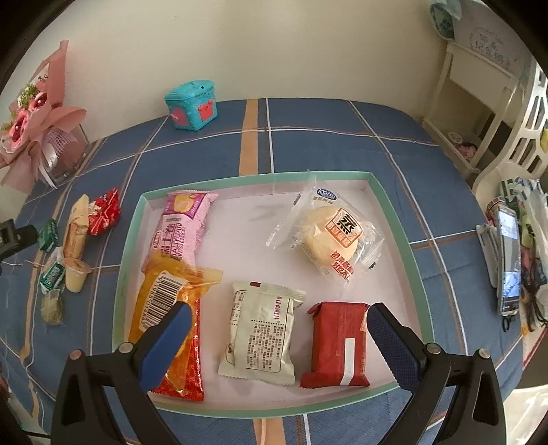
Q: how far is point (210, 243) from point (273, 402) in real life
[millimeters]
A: It comes to 167mm.
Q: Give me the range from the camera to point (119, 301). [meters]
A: The camera is 0.156m from point (119, 301).
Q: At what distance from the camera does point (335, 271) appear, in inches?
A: Roughly 6.7in from the viewpoint.
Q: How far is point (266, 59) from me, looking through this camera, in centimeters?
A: About 32.2cm from the camera.
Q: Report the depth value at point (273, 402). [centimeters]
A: 13.9cm.
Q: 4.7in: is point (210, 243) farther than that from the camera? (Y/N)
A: Y
